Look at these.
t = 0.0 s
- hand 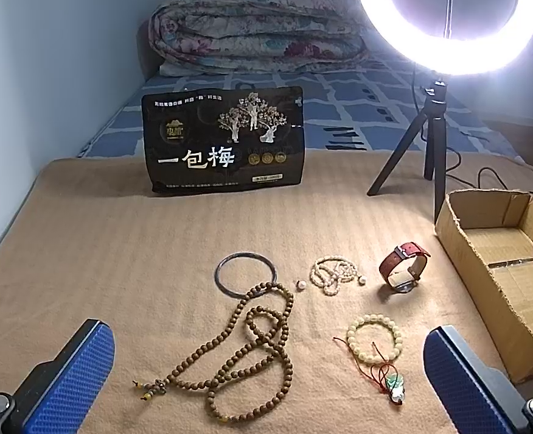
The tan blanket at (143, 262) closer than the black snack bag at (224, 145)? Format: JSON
{"answer": true}
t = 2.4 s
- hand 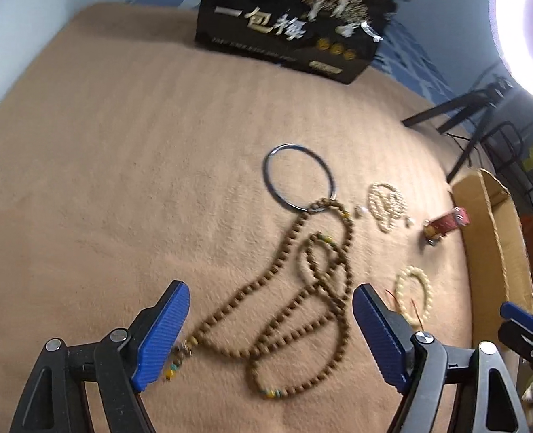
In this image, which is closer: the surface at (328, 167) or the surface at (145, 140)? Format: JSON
{"answer": "surface at (145, 140)"}
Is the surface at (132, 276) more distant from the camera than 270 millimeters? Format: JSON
{"answer": false}
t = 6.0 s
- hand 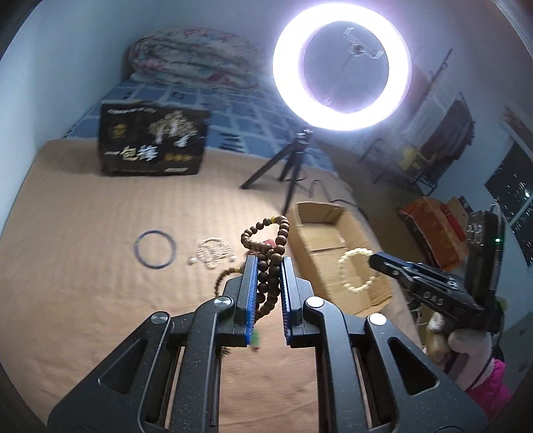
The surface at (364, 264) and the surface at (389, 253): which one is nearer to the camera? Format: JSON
{"answer": "surface at (364, 264)"}
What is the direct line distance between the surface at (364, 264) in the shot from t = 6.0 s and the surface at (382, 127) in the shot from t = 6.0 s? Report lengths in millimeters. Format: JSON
{"answer_mm": 1787}
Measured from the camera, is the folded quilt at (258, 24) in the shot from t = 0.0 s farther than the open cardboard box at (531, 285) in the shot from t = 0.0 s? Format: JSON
{"answer": true}
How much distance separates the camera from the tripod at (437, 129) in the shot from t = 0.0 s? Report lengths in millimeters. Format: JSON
{"answer_mm": 475}
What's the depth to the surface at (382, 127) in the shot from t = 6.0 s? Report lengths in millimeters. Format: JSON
{"answer_mm": 1663}
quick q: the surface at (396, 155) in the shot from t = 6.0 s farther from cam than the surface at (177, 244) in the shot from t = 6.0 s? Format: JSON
{"answer": true}
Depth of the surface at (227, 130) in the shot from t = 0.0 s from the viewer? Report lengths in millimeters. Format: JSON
{"answer_mm": 534}
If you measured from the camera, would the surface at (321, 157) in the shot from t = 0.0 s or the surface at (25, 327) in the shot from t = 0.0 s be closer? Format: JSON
{"answer": "surface at (25, 327) in the shot from t = 0.0 s"}
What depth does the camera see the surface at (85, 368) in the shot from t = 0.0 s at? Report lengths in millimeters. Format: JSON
{"answer_mm": 89}
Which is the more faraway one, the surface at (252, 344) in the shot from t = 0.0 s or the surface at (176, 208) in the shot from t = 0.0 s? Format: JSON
{"answer": "surface at (176, 208) in the shot from t = 0.0 s"}
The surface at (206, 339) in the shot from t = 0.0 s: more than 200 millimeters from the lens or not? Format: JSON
{"answer": true}
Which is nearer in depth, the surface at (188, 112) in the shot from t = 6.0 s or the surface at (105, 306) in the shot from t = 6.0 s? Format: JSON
{"answer": "surface at (105, 306) in the shot from t = 6.0 s"}
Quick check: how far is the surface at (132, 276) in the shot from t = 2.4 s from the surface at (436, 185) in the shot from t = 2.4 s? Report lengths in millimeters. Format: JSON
{"answer_mm": 378}
